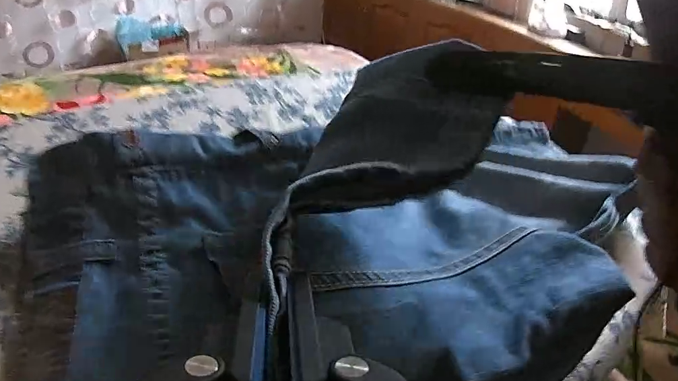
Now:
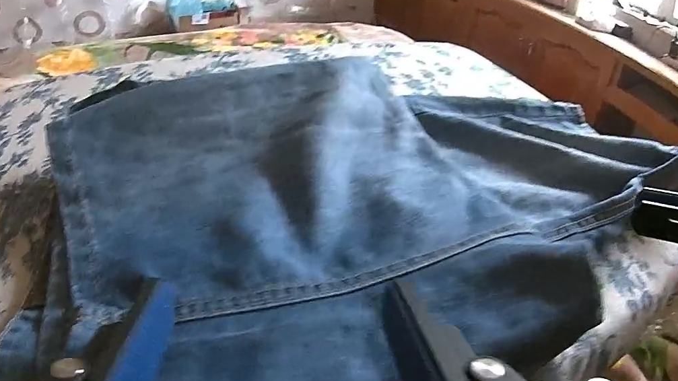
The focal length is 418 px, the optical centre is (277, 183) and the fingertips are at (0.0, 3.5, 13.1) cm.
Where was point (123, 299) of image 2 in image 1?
[114, 379]
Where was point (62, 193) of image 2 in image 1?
[32, 260]
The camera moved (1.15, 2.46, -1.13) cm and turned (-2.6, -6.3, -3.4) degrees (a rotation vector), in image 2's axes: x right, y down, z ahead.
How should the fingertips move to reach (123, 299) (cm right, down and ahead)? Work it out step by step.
In image 1: (114, 379)
Lens distortion: too large to triangulate
Depth ≈ 17.9 cm
Right of the camera ≈ -7.1 cm
Down from the camera ≈ 5.4 cm
From the fingertips = (right, down, depth) − fingertips = (-7.1, 5.4, 17.9) − (0.0, 3.5, 13.1) = (-7.1, 1.9, 4.8) cm
Between the fingers? no
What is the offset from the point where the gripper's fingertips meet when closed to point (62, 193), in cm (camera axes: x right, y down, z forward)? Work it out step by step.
In image 1: (32, 260)
Lens distortion: too large to triangulate
Depth ≈ 22.5 cm
Right of the camera ≈ -12.8 cm
Down from the camera ≈ 0.6 cm
From the fingertips = (right, down, depth) − fingertips = (-12.8, 0.6, 22.5) − (0.0, 3.5, 13.1) = (-12.8, -2.9, 9.4) cm
Between the fingers? no
